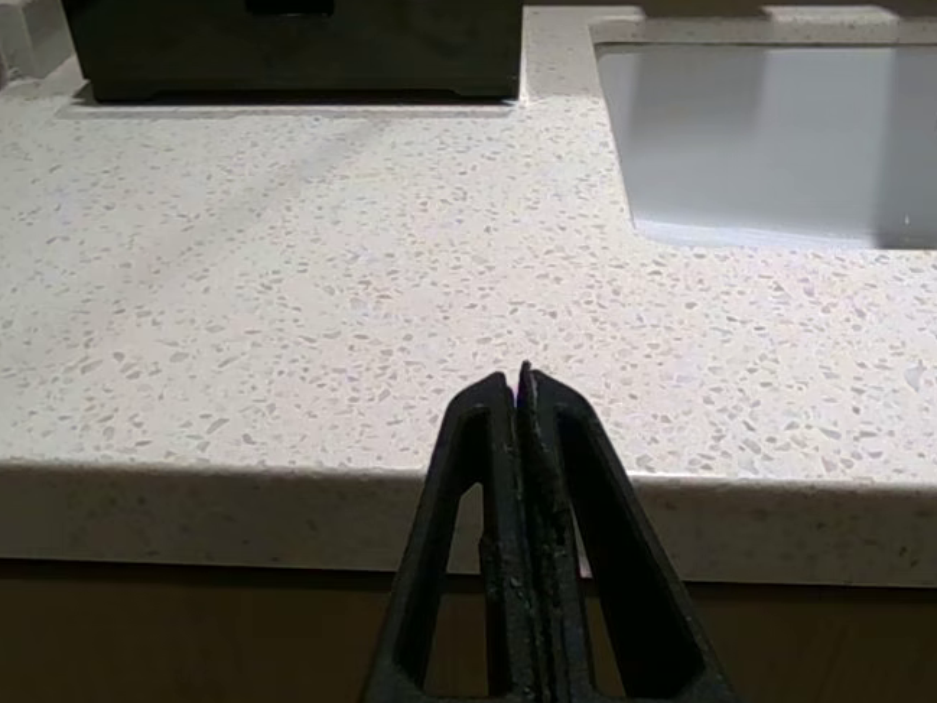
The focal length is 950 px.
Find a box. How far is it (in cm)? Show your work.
Pixel: (302, 38)
Edge pixels: (65, 12), (523, 12)
Apparent span = 523 − 65 = 458 px
True span ≈ 21.3 cm
Depth = focal length × true span / apparent span = 950 × 21.3 / 458 = 44.2 cm
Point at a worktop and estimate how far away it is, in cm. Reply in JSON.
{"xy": [237, 299], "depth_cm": 31.9}
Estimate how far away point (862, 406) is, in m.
0.267
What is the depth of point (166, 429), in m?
0.266
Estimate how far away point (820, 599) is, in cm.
28.5
